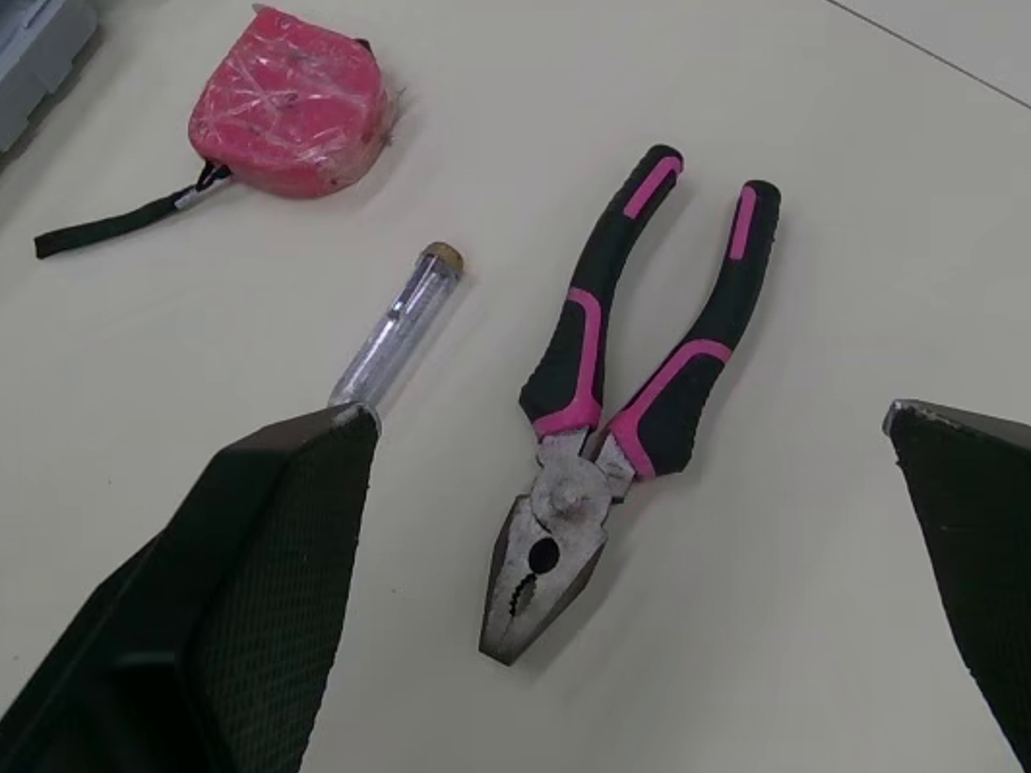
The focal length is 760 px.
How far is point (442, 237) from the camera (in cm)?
23.7
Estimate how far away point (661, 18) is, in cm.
26.2
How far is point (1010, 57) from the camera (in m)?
0.26
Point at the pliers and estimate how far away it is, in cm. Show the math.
Location: (553, 535)
Endpoints: (531, 378), (693, 448)
Size in the image = √((693 - 531)² + (448 - 378)²) = 176 px
Real size ≈ 4.8 cm
Depth = focal length × real size / size in the image = 760 × 4.8 / 176 = 20.7 cm
